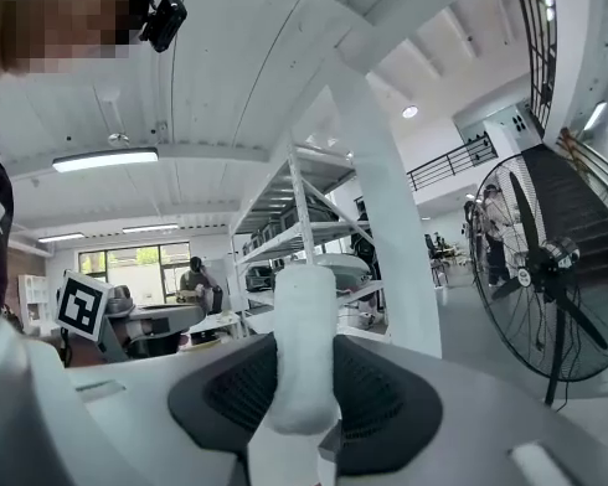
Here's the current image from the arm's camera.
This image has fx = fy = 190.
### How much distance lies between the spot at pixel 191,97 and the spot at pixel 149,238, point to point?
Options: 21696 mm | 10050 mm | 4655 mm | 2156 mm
4655 mm

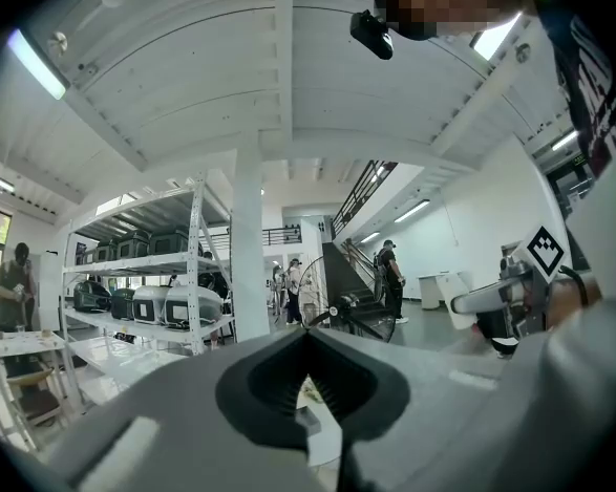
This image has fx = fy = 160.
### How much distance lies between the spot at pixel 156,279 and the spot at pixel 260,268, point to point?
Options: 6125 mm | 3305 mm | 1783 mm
6125 mm

